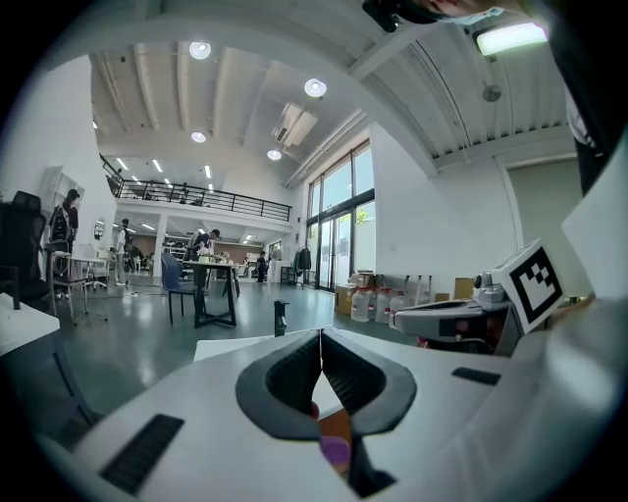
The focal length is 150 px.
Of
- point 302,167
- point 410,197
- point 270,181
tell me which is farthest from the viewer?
point 270,181

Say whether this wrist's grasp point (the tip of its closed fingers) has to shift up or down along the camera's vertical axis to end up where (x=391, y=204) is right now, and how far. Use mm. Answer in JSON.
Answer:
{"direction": "up", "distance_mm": 1014}

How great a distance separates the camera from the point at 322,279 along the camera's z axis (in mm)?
4835

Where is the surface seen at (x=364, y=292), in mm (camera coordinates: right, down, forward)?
(754, 612, 2213)

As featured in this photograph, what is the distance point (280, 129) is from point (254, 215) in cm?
334.5

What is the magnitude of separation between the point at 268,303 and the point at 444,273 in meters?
3.121

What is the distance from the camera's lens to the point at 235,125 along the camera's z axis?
4.226 metres

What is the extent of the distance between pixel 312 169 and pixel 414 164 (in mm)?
4001

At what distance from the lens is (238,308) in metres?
2.265

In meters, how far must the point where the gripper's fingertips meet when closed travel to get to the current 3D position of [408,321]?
0.110

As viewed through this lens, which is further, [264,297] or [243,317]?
[264,297]

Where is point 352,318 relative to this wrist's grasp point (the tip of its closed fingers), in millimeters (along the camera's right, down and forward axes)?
(573, 979, 2107)

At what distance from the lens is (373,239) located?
131.67 inches

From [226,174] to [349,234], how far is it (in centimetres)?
595.5

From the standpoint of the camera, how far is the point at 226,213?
514.9 centimetres

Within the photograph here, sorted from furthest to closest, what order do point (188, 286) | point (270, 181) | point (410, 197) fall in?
point (270, 181) → point (410, 197) → point (188, 286)

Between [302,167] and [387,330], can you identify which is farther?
[302,167]

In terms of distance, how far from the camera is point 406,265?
7.557ft

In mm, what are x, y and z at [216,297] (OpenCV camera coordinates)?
(-2090, 922, 2690)

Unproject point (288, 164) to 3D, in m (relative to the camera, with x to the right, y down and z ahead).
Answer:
(-1.243, -4.085, 6.082)

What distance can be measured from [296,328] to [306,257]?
3.361 m

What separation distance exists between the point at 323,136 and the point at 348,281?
483.7 centimetres

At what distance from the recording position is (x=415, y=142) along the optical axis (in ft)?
4.544

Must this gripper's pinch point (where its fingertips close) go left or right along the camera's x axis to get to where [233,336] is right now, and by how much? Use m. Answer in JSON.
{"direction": "left", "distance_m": 0.878}

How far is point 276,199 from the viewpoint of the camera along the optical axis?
641.3 cm

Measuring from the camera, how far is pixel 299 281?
5.851m

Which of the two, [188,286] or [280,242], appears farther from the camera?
[280,242]
